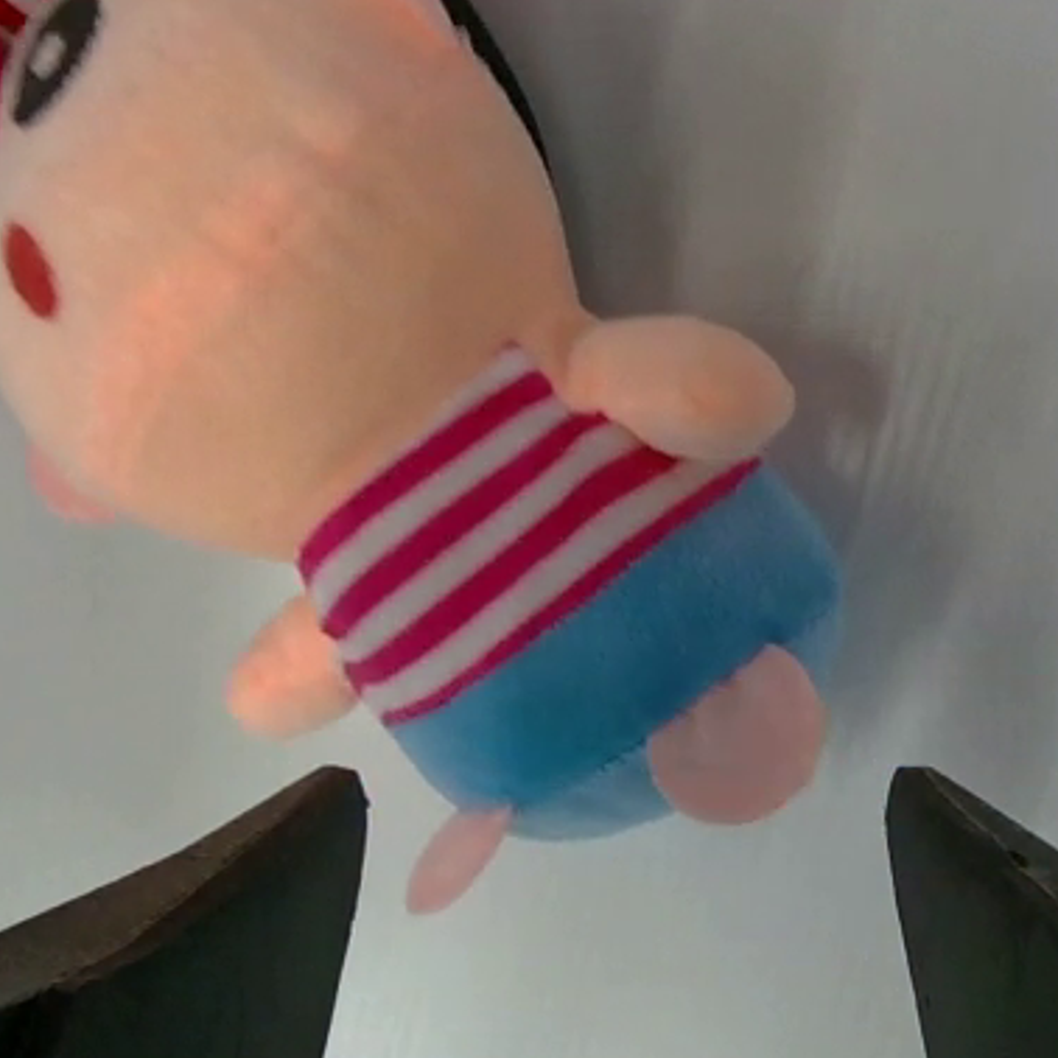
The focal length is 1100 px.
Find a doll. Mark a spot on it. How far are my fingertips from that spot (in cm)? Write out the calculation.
Where the fingertips would meet: pixel (624, 788), depth ≈ 14.9 cm
Doll: pixel (281, 320), depth ≈ 15.8 cm
Ahead = object depth − fingertip depth = 15.8 − 14.9 = 0.9 cm
Right of the fingertips ≈ -5.0 cm
Down from the fingertips ≈ -6.6 cm
Distance = √(ahead² + right² + down²) = √(0.9² + (-5.0)² + (-6.6)²) = 8.3 cm
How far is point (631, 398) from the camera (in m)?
0.17
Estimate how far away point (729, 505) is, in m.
0.18
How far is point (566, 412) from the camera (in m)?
0.17
